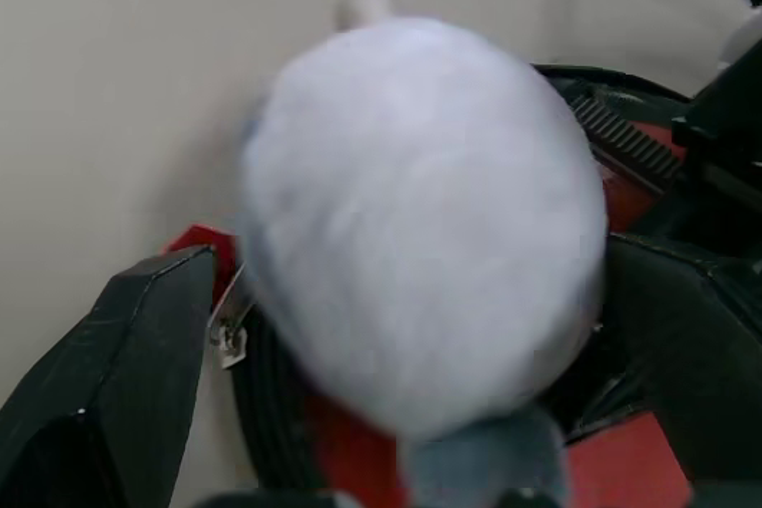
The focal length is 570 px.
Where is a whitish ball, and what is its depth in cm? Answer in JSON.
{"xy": [424, 223], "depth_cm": 8.4}
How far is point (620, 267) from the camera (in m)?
0.09
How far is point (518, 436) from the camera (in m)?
0.10
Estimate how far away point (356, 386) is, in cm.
9.3
